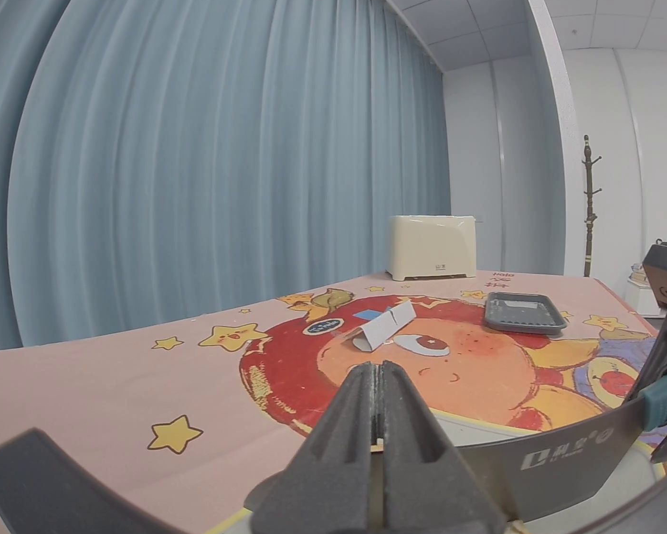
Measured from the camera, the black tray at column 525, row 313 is 0.300m away.
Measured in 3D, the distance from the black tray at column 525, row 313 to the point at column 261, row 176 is 0.946m.
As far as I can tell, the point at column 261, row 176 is 0.928m from the camera.
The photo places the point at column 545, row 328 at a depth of 0.229m.
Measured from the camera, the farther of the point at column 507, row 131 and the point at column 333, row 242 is the point at column 507, row 131.
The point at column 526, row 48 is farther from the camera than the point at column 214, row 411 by 1.346m.
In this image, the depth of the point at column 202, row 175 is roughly 0.777m.
